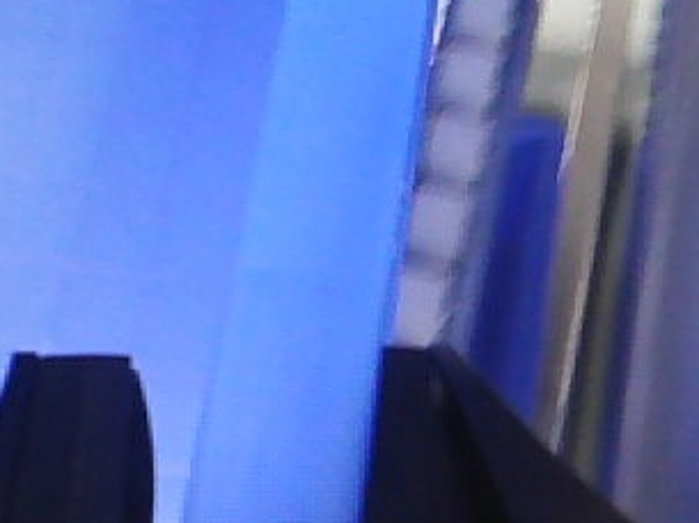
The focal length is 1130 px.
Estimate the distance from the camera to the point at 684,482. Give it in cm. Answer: Its depth is about 35.6 centimetres.
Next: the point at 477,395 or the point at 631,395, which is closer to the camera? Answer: The closer one is the point at 477,395.
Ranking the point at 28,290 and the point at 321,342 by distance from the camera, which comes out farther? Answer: The point at 28,290 is the more distant one.
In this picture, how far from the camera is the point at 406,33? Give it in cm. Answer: The point at 406,33 sits about 12.7 centimetres away.
